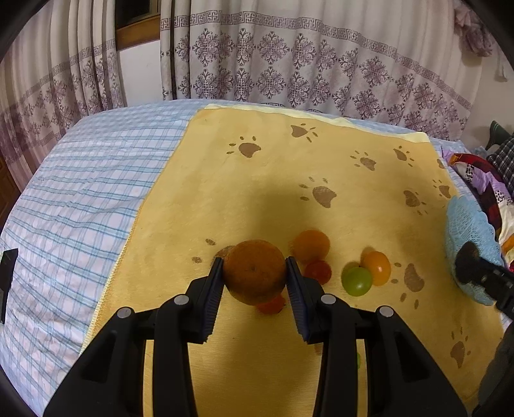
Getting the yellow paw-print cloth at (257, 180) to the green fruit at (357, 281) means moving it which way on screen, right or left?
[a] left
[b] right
b

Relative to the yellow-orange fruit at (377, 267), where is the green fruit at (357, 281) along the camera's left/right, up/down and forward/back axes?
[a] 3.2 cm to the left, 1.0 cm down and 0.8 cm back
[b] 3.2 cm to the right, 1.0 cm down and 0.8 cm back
a

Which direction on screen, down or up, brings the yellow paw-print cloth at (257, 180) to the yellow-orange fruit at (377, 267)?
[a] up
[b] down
b

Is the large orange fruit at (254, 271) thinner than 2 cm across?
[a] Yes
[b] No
b

